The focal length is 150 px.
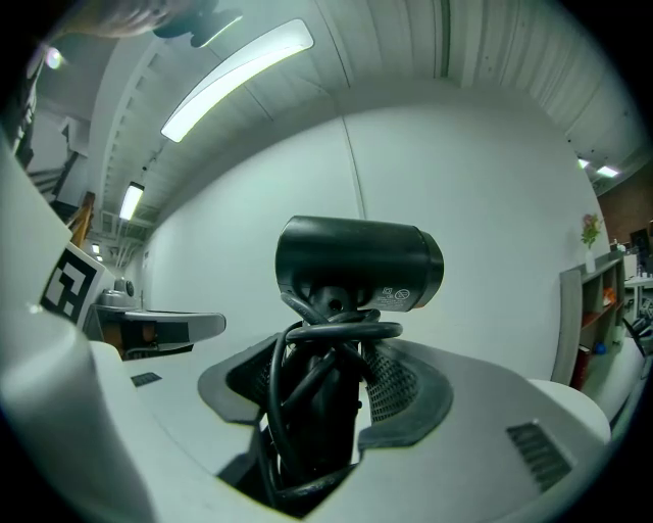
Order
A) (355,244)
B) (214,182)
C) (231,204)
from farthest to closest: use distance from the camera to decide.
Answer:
(214,182) → (231,204) → (355,244)

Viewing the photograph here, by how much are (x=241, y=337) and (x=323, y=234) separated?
38.03 inches

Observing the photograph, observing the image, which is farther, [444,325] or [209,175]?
[209,175]

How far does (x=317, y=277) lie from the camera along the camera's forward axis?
0.112 metres

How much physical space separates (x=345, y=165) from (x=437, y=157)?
17.87 inches

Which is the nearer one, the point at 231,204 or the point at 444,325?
the point at 444,325

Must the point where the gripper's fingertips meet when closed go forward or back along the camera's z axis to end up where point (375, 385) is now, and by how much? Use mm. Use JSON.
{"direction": "back", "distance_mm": 29}

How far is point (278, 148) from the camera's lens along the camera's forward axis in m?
0.921

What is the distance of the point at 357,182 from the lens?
0.675m

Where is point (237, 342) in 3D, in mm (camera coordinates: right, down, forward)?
(-543, 503, 790)

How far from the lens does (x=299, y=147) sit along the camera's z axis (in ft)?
2.787

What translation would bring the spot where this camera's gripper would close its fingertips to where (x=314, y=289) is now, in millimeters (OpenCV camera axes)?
(-2, -31, 7)

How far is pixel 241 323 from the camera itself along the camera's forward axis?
796mm

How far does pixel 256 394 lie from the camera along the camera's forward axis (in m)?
0.065

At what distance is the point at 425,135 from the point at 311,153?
2.103 feet

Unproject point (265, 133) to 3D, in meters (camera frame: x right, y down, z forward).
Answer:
(-0.512, -1.060, 1.027)

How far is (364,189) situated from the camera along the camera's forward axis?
0.658 metres

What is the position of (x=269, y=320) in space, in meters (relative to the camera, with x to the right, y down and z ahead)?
(-0.290, 0.308, 0.727)

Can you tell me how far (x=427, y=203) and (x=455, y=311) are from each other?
441mm

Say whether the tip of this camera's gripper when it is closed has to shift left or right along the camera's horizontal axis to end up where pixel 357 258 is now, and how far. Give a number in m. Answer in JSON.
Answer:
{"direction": "right", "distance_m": 0.029}

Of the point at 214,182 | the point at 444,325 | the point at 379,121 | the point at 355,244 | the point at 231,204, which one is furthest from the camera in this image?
the point at 214,182

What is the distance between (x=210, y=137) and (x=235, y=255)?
1.305 meters

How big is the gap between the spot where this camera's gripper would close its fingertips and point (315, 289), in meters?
0.031

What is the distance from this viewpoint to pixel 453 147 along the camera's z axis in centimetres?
52.9

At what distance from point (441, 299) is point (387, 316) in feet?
0.709

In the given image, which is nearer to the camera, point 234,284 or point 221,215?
point 234,284

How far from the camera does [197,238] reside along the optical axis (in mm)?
1121
